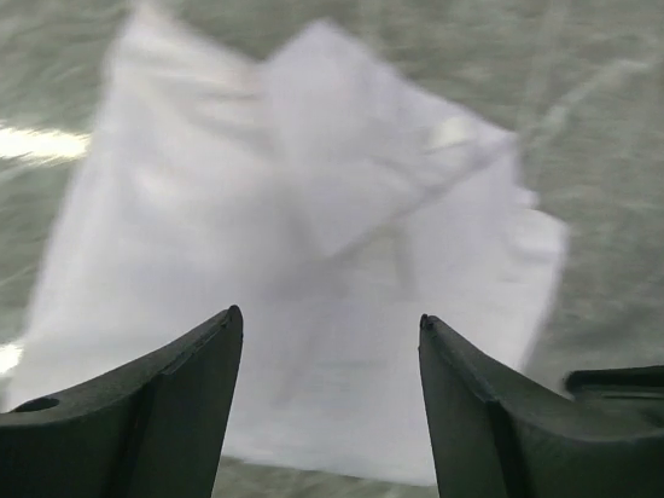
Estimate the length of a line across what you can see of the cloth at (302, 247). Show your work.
Physical size ≈ 31.4 cm
Edges: (69, 189), (548, 309)
Size in the image = sqrt((548 - 69)^2 + (309 - 189)^2) = 494 px
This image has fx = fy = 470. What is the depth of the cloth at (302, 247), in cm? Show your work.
Distance = focal length * physical size / size in the image = 470 * 31.4 / 494 = 29.9 cm
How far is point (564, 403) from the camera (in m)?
0.083
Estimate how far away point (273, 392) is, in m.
0.288
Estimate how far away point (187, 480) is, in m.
0.103
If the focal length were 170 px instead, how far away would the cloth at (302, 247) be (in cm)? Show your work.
Distance = focal length * physical size / size in the image = 170 * 31.4 / 494 = 10.8 cm
